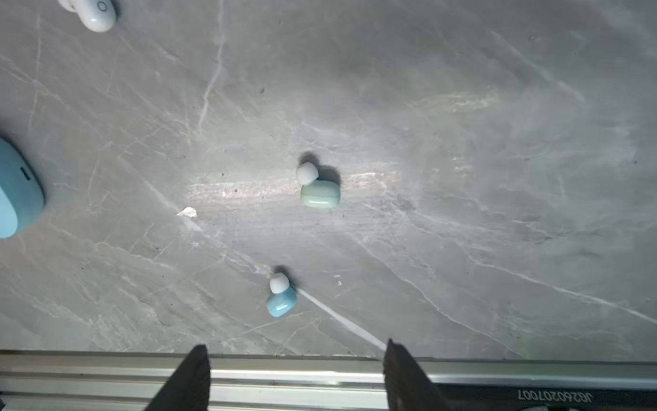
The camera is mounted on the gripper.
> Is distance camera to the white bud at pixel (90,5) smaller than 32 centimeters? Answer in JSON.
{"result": true}
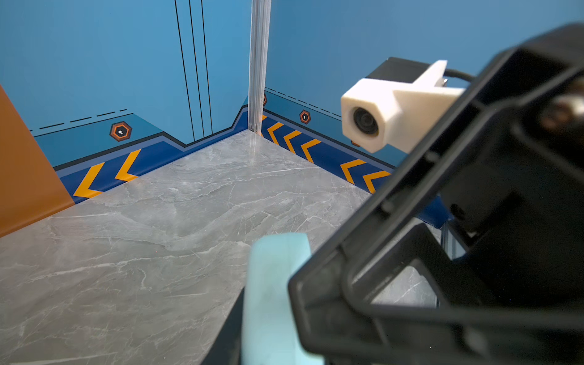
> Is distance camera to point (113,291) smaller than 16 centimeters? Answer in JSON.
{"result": false}
